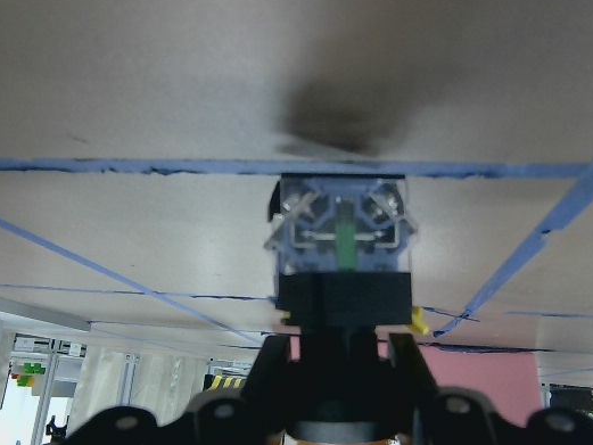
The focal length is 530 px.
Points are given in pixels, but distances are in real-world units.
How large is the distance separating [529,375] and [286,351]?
528 millimetres

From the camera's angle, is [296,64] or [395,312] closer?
[296,64]

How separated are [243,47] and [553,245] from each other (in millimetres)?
164

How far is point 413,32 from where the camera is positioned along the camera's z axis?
10.1 centimetres

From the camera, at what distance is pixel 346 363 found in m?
0.135

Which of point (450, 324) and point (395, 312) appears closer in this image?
point (395, 312)

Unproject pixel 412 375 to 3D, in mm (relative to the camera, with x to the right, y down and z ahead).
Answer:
(29, 39, 134)

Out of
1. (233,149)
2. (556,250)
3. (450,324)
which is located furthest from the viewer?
(450,324)

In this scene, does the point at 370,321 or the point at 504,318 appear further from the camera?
the point at 504,318

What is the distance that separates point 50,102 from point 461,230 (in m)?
0.150

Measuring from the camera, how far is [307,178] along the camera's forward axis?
0.165 meters

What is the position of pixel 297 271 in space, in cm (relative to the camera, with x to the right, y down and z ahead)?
(0.0, 1.3, 14.2)

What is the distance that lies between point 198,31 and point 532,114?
7.8cm

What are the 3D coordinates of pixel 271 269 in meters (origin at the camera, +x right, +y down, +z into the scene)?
(-0.014, 0.026, 0.300)

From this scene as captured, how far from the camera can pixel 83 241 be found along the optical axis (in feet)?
0.908

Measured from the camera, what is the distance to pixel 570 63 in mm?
106

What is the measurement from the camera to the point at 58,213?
231mm

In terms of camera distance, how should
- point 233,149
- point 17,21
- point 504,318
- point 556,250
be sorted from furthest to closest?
point 504,318 > point 556,250 > point 233,149 > point 17,21

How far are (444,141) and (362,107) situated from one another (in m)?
0.027

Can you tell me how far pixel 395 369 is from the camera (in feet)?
0.458

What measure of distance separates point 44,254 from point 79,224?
3.29 inches

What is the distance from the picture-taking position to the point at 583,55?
0.103 m

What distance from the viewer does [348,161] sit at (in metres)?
0.157
